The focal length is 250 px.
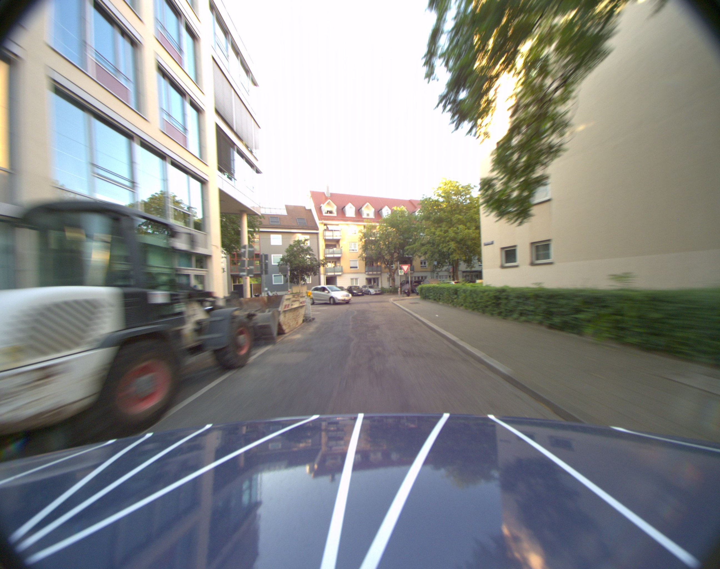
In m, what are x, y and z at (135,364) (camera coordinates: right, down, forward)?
(-2.51, 0.86, 2.81)

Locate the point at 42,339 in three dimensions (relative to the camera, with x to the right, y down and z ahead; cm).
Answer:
(-274, 45, 218)

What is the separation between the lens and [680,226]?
7598 mm

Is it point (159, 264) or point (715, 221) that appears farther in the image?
point (715, 221)

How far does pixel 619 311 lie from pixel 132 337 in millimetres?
7642

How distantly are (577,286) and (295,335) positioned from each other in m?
11.2

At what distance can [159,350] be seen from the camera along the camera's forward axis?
3.09m

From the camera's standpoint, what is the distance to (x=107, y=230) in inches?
112

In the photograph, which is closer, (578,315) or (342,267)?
(578,315)

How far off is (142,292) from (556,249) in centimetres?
1359

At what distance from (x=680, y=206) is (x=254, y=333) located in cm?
1287

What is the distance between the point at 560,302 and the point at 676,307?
2432 mm

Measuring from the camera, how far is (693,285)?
7429mm

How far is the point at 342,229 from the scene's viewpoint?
4095cm

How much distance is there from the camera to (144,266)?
12.2 ft

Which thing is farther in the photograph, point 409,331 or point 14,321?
point 409,331

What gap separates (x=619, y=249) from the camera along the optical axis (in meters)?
8.93

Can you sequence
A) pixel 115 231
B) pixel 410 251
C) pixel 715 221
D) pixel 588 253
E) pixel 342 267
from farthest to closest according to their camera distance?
pixel 342 267 → pixel 410 251 → pixel 588 253 → pixel 715 221 → pixel 115 231

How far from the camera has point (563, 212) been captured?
10511 mm

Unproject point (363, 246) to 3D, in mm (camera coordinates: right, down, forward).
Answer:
(307, -6012, 36902)

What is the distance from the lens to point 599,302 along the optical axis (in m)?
5.24

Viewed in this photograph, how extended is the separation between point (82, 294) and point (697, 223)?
44.8ft

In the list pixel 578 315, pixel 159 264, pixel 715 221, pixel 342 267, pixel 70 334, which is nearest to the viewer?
pixel 70 334
